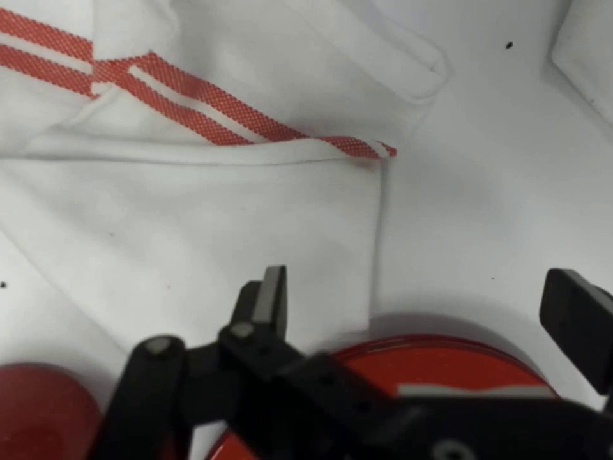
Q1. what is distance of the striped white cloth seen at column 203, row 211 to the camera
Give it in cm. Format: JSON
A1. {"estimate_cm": 22.6}

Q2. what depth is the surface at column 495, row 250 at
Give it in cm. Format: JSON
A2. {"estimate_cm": 27.8}

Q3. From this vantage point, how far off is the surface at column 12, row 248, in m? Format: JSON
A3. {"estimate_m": 0.234}

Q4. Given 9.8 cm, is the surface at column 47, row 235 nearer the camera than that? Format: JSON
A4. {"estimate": false}

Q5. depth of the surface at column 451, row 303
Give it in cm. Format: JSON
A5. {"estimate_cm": 28.3}

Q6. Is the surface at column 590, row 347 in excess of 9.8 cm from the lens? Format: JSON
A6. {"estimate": true}

